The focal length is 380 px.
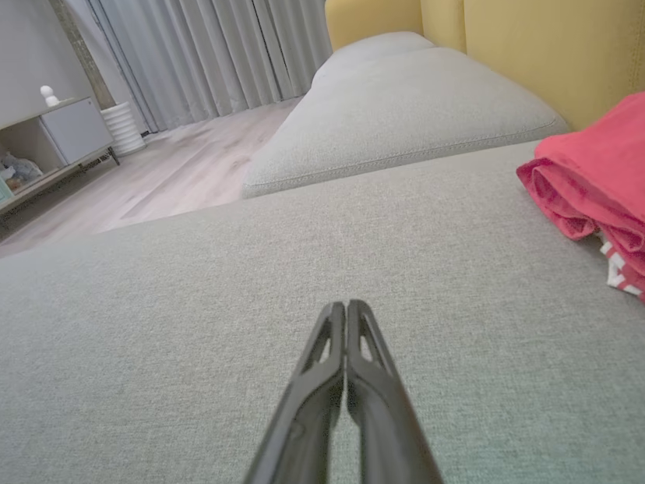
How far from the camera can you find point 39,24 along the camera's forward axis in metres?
2.904

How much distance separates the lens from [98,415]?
0.211 meters

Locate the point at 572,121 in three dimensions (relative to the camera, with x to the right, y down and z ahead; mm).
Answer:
(402, -194, 612)

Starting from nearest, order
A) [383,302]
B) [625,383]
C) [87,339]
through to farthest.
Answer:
[625,383], [383,302], [87,339]

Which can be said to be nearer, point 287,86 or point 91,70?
point 91,70

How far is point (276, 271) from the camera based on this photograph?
28.2cm

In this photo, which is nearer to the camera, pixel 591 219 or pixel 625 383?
pixel 625 383

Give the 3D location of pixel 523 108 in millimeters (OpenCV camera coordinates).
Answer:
(315, -208, 604)

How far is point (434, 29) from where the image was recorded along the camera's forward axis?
1.925 m

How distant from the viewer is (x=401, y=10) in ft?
7.952

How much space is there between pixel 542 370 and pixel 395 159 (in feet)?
1.545

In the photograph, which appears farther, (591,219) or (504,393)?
(591,219)

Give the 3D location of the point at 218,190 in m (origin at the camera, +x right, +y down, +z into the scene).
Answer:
(-0.475, -0.232, 1.819)

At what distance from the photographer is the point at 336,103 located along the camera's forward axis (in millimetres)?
870

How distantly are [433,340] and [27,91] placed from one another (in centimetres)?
335.6

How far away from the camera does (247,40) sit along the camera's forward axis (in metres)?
3.436

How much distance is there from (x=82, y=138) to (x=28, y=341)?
280.9 centimetres

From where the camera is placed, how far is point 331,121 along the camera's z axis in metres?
0.741

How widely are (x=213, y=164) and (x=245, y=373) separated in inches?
85.75

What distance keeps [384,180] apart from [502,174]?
11.4cm

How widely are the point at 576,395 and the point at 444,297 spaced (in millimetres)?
82

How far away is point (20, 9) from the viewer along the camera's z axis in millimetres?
2769

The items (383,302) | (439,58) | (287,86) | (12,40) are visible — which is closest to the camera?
(383,302)
